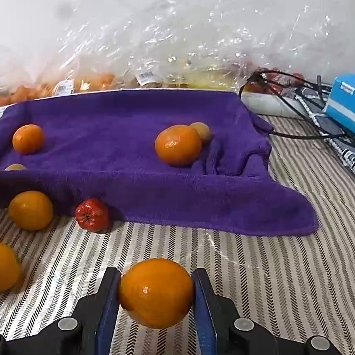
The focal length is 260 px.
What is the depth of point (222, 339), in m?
0.070
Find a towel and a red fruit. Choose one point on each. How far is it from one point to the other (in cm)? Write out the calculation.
Towel: at (117, 159), depth ≈ 25.6 cm
Red fruit: at (91, 214), depth ≈ 18.0 cm
Gap across the image ≈ 5.4 cm
Depth gap = 25.6 - 18.0 = 7.6 cm
Total distance = √(gap across the image² + depth gap²) = √(5.4² + 7.6²) = 9.3 cm
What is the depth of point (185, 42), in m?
0.365
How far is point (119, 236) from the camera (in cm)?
18.7
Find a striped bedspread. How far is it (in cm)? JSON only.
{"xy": [340, 281], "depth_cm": 13.9}
